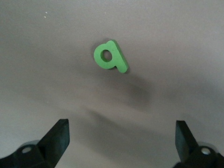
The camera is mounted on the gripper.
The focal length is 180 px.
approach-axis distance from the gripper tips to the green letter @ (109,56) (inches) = 0.7
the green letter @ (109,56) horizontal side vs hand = left
